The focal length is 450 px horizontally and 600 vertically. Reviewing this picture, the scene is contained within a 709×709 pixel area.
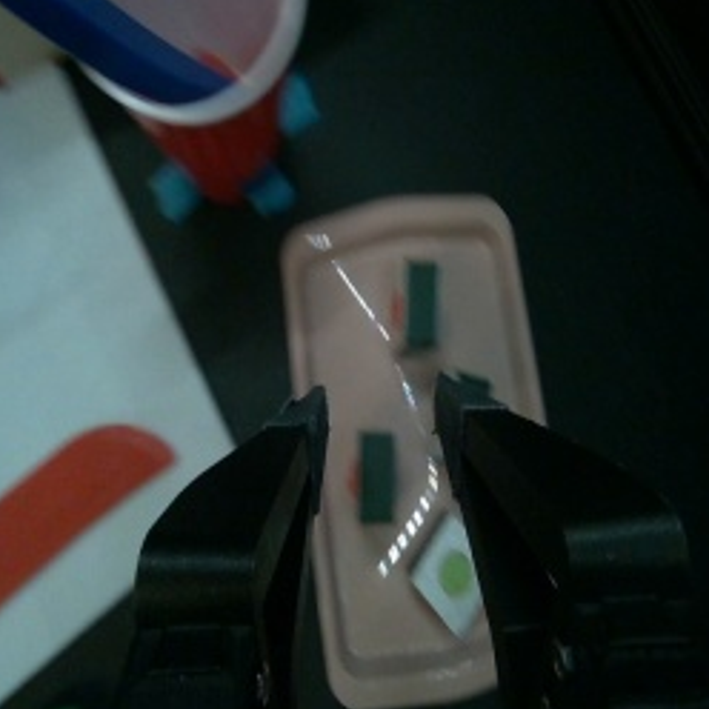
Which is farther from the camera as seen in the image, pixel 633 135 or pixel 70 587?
pixel 633 135

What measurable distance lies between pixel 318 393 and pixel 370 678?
0.556ft

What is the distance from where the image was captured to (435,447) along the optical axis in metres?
0.268

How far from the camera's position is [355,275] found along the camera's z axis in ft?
0.901

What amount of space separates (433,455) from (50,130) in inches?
10.66

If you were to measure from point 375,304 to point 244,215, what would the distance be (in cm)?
9.0

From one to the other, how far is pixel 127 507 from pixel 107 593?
0.035 meters

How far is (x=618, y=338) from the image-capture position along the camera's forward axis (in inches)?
11.35

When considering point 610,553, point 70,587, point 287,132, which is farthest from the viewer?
point 287,132

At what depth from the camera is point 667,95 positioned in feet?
1.004

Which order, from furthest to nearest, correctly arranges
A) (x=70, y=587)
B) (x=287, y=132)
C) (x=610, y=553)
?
1. (x=287, y=132)
2. (x=70, y=587)
3. (x=610, y=553)

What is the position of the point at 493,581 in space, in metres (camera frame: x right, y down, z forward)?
(0.033, 0.041, 0.107)

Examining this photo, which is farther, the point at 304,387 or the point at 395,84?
the point at 395,84

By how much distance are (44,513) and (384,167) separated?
247 millimetres

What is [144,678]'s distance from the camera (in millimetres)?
66

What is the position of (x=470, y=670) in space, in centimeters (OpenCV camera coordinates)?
(6.6, 13.5, 25.4)

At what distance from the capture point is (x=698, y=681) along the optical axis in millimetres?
63

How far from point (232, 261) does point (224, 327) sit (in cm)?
3.0

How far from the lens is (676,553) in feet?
0.231

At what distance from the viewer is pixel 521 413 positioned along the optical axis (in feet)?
0.903

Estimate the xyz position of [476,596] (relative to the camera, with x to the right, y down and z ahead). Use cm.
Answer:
(7.0, 10.5, 25.7)

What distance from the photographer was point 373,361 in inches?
10.64

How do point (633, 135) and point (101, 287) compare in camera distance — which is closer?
point (101, 287)
